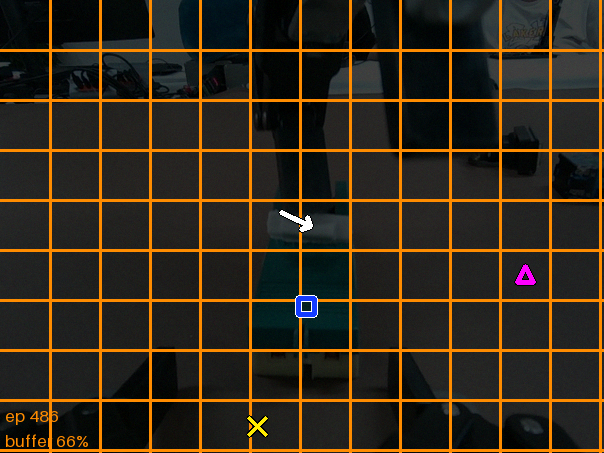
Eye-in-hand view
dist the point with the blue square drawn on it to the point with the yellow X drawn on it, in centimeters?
Roughly 4.8 cm
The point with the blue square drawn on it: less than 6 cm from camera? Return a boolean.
False
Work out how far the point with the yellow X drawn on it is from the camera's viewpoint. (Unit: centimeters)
Roughly 13.6 cm
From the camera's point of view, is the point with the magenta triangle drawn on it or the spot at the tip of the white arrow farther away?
The point with the magenta triangle drawn on it
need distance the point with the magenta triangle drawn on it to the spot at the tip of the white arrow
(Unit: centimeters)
Roughly 13.3 cm
